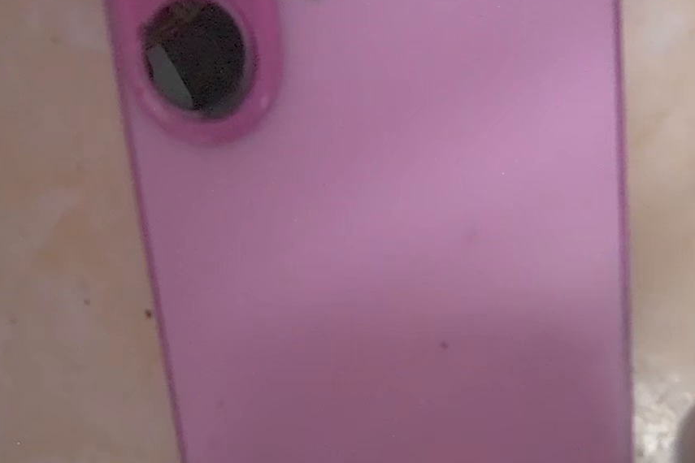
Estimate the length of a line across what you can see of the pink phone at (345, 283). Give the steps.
Actual size ≈ 7.0 cm
Edge pixels: (155, 290), (626, 273)
Size in pixels = √((626 − 155)² + (290 − 273)²) = 471 px
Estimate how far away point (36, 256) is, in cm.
8.9
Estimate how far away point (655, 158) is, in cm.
8.5
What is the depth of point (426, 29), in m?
0.075
